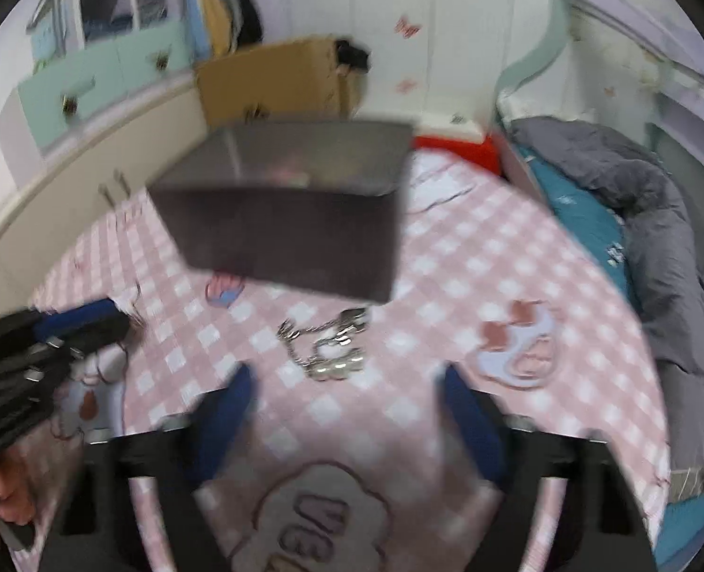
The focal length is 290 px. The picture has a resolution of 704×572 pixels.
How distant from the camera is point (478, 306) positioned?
14.9 centimetres

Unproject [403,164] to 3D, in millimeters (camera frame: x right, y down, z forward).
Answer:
(23, -53, 119)

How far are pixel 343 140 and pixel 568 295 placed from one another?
18.1 centimetres

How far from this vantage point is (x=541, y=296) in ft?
0.494

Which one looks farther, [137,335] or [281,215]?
[137,335]

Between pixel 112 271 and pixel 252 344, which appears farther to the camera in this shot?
pixel 112 271

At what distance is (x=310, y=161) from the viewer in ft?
0.645

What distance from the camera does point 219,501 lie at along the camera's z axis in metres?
0.089

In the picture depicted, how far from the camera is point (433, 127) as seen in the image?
1.165 meters

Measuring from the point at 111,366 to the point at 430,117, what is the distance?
1.566 meters

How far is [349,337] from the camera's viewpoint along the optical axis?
0.463 ft

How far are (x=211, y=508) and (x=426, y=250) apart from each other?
0.182 metres

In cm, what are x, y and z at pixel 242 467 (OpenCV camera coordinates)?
(-4.6, 7.7, 10.0)

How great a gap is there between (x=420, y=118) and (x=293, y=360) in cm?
148.2

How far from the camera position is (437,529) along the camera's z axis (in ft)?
0.265

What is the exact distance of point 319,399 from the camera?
0.121 meters

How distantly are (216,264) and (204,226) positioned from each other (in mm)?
31

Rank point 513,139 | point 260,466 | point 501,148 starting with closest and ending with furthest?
point 260,466, point 513,139, point 501,148

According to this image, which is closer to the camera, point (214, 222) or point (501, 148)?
point (214, 222)

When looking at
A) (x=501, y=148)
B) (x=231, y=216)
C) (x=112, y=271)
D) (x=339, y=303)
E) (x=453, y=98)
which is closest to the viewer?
(x=231, y=216)

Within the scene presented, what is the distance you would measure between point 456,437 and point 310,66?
971 mm

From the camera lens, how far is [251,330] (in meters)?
0.146

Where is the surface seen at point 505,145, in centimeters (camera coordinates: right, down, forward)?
(72.5, -65.9, 111.5)
